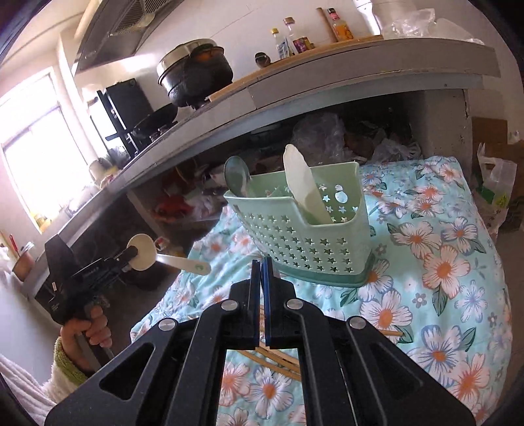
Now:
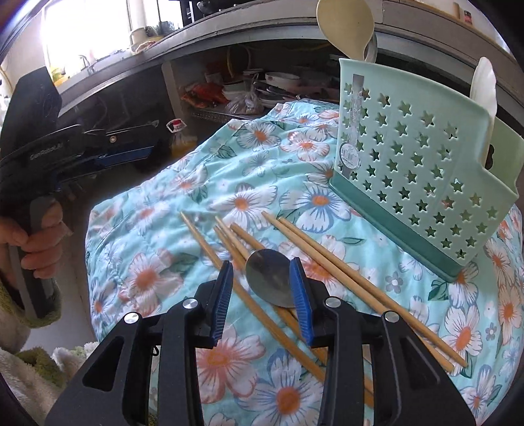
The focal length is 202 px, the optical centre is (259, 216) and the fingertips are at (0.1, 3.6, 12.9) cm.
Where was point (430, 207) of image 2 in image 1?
[307, 257]
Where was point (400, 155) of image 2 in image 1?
[275, 239]
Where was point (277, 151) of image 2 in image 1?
[228, 255]
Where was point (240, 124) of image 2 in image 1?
[200, 244]
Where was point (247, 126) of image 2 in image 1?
[205, 244]
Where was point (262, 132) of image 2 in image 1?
[216, 244]
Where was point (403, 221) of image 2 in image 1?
[304, 269]
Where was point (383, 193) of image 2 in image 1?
[285, 259]
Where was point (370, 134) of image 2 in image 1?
[258, 233]
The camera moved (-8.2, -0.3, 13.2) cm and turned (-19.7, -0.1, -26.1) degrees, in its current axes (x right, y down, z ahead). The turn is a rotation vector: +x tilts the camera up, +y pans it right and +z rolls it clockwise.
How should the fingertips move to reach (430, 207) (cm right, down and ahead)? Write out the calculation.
Same point in image 1: (307, 257)
Lens distortion: too large to triangulate
Estimated depth: about 11.5 cm
Right of the camera: about 13.3 cm
Down from the camera: about -0.7 cm
Offset = (right, down, depth) - fingertips = (13.3, -0.7, 11.5) - (0.1, 3.6, 12.9) = (13.2, -4.3, -1.4) cm
Is that point where the fingertips would close? no
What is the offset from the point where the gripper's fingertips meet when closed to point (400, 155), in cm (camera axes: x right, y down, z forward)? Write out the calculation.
Same point in image 1: (275, 239)
Lens distortion: too large to triangulate
Estimated depth: about 12.1 cm
Right of the camera: about 10.7 cm
Down from the camera: about -4.7 cm
Offset = (right, down, depth) - fingertips = (10.7, -4.7, 12.1) - (0.1, 3.6, 12.9) = (10.6, -8.3, -0.8) cm
Is that point where the fingertips would close? no
